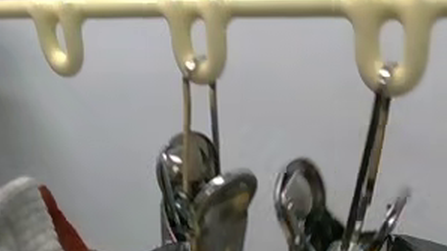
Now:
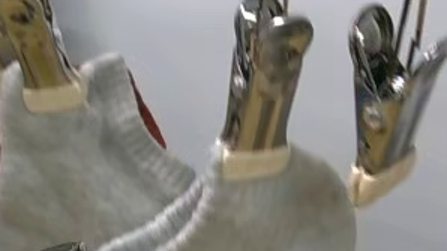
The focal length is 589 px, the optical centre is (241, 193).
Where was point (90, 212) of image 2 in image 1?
out of view
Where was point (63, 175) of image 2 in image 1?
out of view
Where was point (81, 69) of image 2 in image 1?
out of view
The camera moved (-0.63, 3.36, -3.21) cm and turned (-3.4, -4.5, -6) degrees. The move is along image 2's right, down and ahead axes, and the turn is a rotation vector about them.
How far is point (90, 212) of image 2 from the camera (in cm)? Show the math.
In image 1: out of view, so can't triangulate
Estimated depth ≈ 24.3 cm
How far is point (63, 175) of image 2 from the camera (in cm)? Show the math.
In image 1: out of view, so can't triangulate
Estimated depth ≈ 23.7 cm
